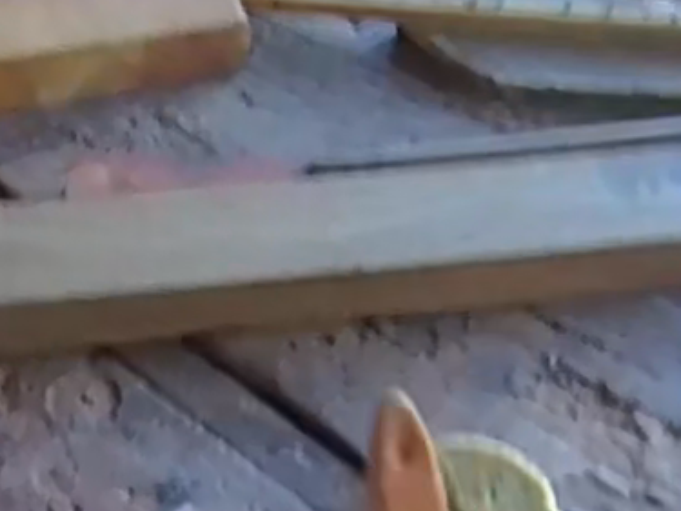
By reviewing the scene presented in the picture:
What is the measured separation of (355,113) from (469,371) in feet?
0.685

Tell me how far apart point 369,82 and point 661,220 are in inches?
9.15

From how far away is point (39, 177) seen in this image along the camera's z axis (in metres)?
0.675

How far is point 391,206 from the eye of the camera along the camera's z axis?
0.632 meters

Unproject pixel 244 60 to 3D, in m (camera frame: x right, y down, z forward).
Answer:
(-0.060, -0.121, 0.747)

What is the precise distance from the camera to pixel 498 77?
2.473 ft

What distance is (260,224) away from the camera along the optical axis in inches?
24.45

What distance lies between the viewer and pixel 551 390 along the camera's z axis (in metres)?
0.606

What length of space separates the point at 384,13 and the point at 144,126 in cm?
17.8

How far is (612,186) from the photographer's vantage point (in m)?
0.660

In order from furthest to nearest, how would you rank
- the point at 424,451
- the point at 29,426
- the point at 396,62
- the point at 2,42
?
1. the point at 396,62
2. the point at 2,42
3. the point at 29,426
4. the point at 424,451

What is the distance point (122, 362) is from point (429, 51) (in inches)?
12.07

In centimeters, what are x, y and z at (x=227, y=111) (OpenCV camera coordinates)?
(-6.9, -8.8, 73.7)

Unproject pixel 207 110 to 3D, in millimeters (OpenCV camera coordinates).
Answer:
(-81, -89, 737)

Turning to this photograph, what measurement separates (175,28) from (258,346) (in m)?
0.221

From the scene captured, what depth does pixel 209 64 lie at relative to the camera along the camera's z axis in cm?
73.2

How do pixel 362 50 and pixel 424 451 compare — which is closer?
pixel 424 451

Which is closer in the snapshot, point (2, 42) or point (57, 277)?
point (57, 277)

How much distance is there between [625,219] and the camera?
2.075ft

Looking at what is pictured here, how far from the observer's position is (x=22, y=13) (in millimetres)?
708

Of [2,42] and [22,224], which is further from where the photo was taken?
[2,42]

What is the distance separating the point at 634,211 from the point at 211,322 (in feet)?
0.751

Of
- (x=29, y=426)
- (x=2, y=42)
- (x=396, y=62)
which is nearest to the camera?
(x=29, y=426)
